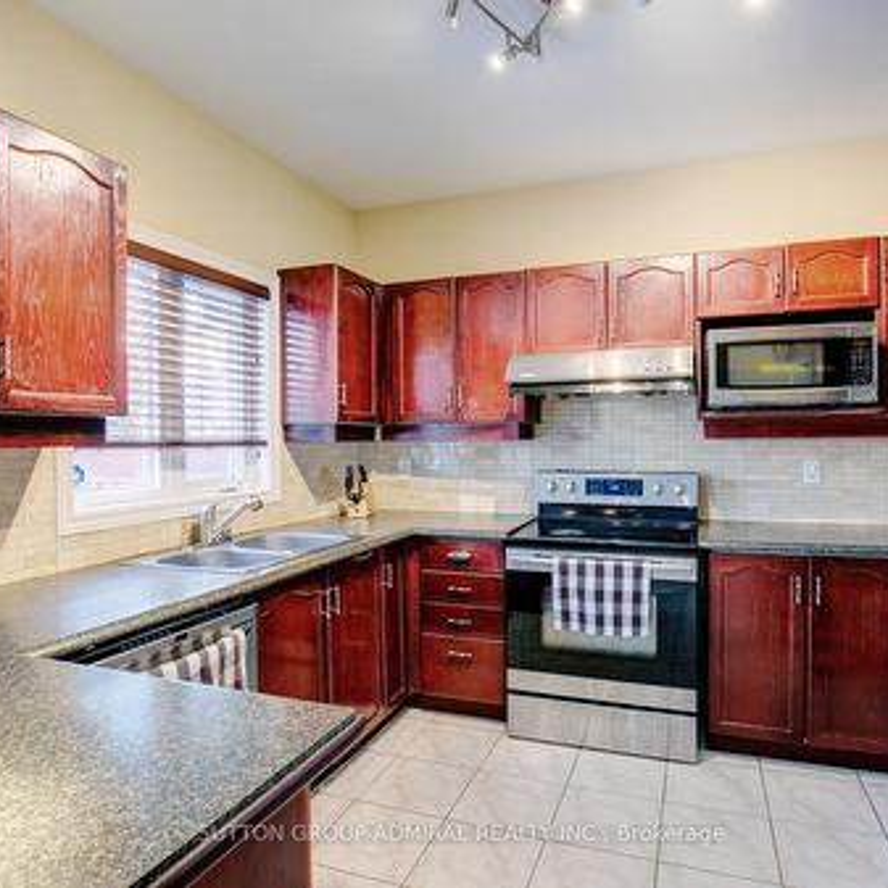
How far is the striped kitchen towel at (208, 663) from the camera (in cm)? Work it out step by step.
Opposite edges: (155, 670), (250, 682)
Real span ≈ 27.8 cm
Span in pixels = √((250 − 155)² + (682 − 670)²) = 96 px
Focal length ≈ 670 px
Distance from the camera = focal length × real span ÷ span in pixels = 670 × 27.8 ÷ 96 = 194.0 cm
